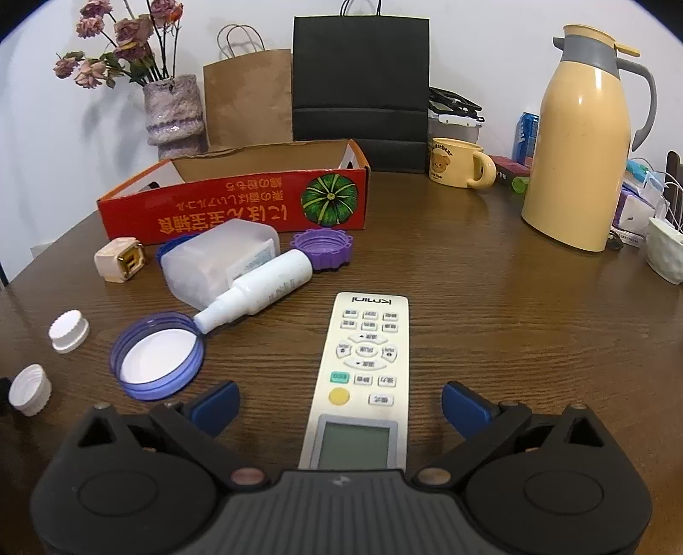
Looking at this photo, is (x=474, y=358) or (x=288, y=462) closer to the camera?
(x=288, y=462)

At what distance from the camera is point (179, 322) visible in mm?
207

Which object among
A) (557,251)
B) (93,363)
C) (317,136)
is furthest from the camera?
(317,136)

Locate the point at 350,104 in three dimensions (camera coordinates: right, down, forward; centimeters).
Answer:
(1.4, -38.0, 50.3)

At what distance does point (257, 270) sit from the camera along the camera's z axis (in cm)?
22.7

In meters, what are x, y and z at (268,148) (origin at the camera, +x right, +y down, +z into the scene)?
(-0.126, -0.270, 0.478)

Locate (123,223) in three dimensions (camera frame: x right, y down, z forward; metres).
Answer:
(-0.268, -0.104, 0.309)

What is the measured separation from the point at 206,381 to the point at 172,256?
11.0 centimetres

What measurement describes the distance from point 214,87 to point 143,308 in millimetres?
576

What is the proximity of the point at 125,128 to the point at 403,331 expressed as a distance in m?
0.901

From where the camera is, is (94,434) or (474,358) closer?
(94,434)

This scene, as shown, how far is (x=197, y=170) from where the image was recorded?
48.8 cm

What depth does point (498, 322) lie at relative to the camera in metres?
0.222

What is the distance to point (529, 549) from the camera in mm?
32

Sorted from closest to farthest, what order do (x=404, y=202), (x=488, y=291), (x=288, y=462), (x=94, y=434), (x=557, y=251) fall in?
1. (x=94, y=434)
2. (x=288, y=462)
3. (x=488, y=291)
4. (x=557, y=251)
5. (x=404, y=202)

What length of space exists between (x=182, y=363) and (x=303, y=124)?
0.522 m

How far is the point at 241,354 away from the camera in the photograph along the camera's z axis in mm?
198

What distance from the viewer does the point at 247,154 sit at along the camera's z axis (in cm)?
48.0

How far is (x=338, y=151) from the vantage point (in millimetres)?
489

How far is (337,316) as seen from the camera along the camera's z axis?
195 millimetres

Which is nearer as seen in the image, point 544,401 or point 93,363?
point 544,401

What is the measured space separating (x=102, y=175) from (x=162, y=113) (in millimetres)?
391

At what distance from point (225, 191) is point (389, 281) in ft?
0.639
